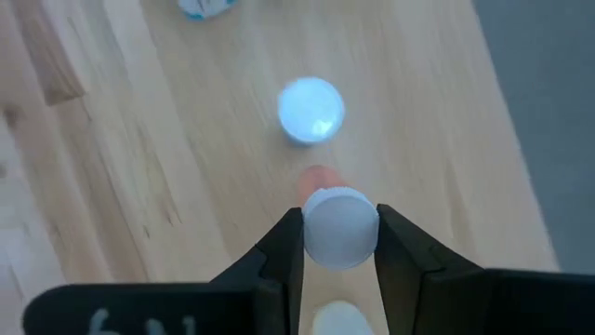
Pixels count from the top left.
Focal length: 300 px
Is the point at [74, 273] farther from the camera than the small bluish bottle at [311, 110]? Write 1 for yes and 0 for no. 1
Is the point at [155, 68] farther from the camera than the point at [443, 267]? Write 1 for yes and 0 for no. 1
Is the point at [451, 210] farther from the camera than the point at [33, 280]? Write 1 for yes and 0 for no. 0
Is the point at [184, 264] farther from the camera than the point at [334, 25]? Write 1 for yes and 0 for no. 1
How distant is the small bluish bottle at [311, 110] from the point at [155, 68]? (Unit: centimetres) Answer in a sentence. In the real scene, the point at [155, 68] and the small bluish bottle at [311, 110] are separated by 26.5 centimeters, point to point.
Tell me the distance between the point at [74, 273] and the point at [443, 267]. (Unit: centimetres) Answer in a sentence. The real-world distance between the point at [74, 273] and the point at [443, 267] is approximately 37.2 centimeters.
